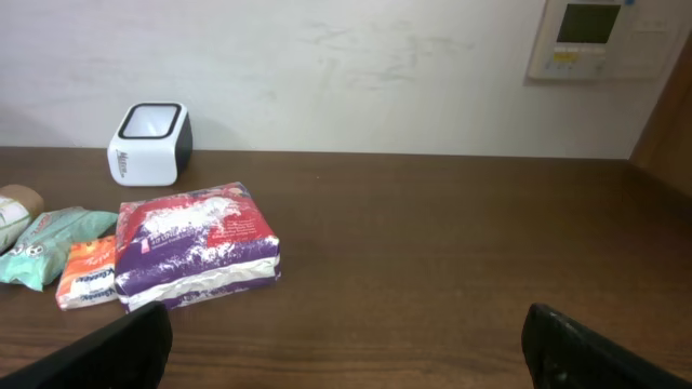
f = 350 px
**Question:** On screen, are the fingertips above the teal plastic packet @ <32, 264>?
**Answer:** No.

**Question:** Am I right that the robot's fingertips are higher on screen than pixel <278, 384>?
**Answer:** Yes.

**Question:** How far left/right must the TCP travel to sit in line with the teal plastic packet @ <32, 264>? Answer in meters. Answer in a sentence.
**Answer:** Lining my fingers up with the teal plastic packet @ <32, 264> takes a sideways move of 0.270 meters left.

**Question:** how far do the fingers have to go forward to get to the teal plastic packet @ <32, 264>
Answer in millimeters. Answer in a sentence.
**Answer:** Moving straight along its axis, the tool tip reaches the level of the teal plastic packet @ <32, 264> after 175 millimeters.

